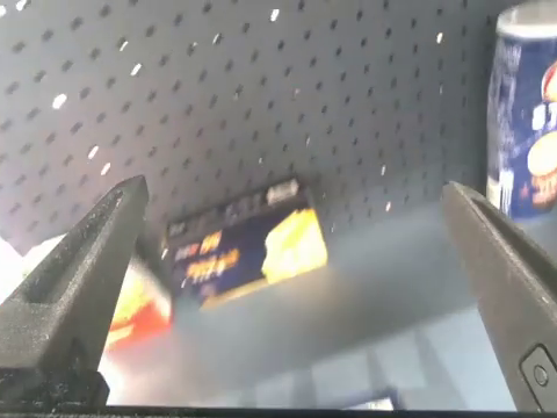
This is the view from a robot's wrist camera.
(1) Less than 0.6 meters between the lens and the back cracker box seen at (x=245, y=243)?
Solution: Yes
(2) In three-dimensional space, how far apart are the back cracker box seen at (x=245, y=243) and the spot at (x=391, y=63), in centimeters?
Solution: 23
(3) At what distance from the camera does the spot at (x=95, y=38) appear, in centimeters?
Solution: 29
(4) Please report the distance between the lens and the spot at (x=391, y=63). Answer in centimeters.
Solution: 36
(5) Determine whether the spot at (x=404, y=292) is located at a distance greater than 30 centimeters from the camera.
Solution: Yes
